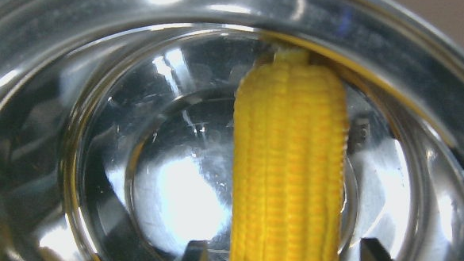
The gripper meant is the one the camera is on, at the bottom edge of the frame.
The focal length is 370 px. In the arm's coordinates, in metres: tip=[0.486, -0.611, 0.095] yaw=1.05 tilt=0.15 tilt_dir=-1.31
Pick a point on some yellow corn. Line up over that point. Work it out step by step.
Yellow corn: pixel (289, 105)
Spot straight below the gripper: (282, 256)
Offset right in the image ~ 0.004 m
Offset up in the image ~ 0.066 m
Image right, in the arm's axes = (cos(yaw), sin(yaw)) = (cos(1.05), sin(1.05)) = (0.498, 0.867)
Image up, in the arm's axes = (-sin(yaw), cos(yaw)) = (-0.867, 0.498)
Move = offset right * image right + offset up * image up = 0.004 * (0.498, 0.867) + 0.066 * (-0.867, 0.498) = (-0.055, 0.036) m
Target = tip + move = (0.486, -0.611) + (-0.055, 0.036) = (0.431, -0.575) m
Length of the move = sqrt((-0.055)**2 + 0.036**2) = 0.066 m
Lined up before moving (within 0.02 m)? 0.066 >= 0.02, so no
